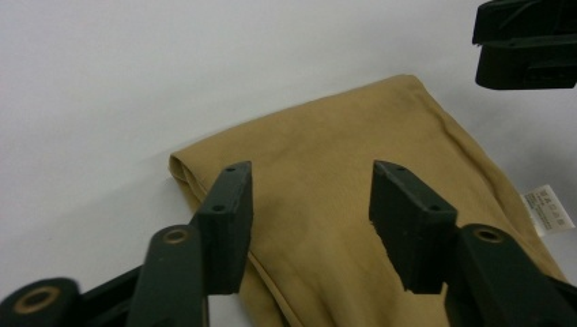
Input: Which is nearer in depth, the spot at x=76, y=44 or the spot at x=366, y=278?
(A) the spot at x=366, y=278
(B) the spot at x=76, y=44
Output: A
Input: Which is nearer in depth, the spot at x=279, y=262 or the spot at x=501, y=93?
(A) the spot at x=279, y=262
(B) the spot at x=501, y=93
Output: A
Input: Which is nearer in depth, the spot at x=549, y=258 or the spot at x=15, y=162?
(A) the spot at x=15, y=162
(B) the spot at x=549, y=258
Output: A
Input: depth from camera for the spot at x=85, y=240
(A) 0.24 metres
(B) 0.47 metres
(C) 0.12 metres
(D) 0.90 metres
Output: C
